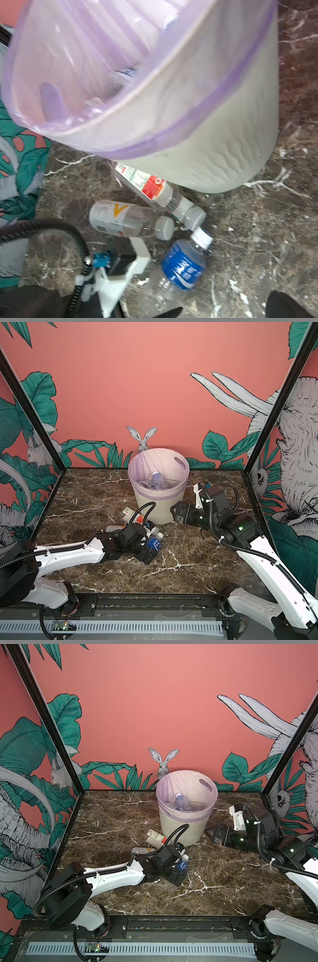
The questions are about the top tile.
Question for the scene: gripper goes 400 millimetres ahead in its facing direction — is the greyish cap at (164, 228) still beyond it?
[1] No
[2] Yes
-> 1
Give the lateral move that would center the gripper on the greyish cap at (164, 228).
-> right 9 millimetres
